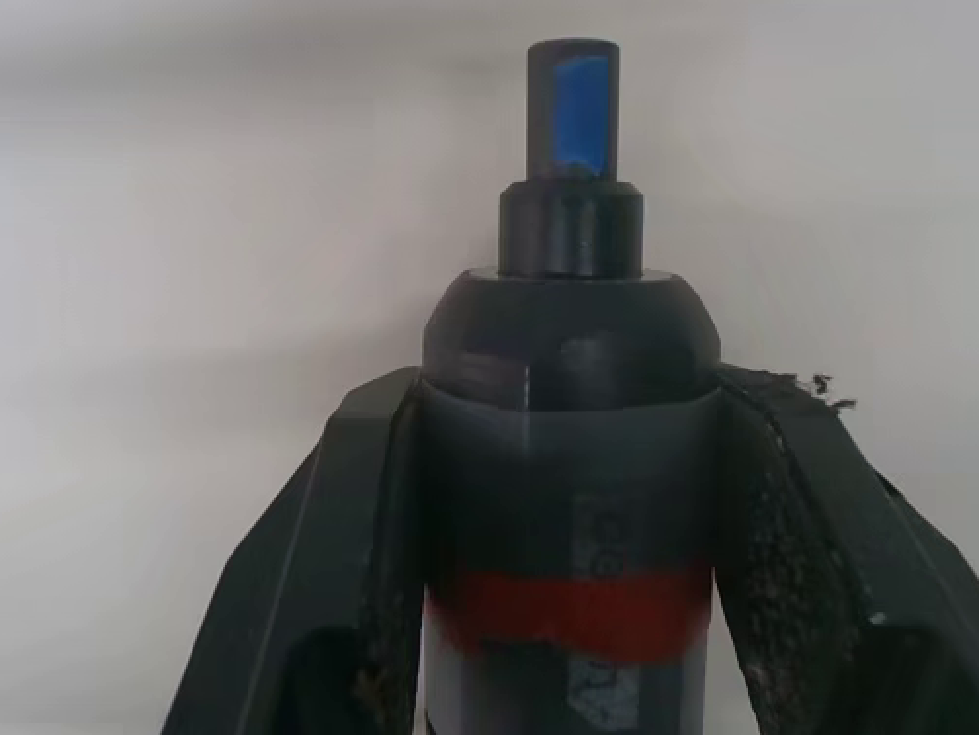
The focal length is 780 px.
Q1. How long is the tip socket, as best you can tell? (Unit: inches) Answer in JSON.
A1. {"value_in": 0.6}

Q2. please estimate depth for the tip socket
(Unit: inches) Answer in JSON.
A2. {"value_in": 3.2}

